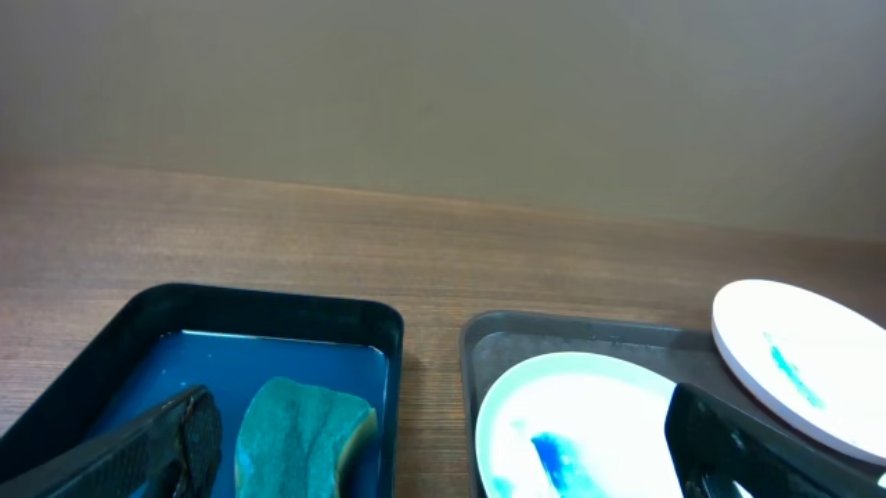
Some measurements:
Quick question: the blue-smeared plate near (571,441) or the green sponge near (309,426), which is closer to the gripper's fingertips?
the green sponge
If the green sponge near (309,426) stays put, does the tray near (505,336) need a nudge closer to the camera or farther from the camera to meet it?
closer
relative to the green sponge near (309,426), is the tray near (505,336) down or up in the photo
up
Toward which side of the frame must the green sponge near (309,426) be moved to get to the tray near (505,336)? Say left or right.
right
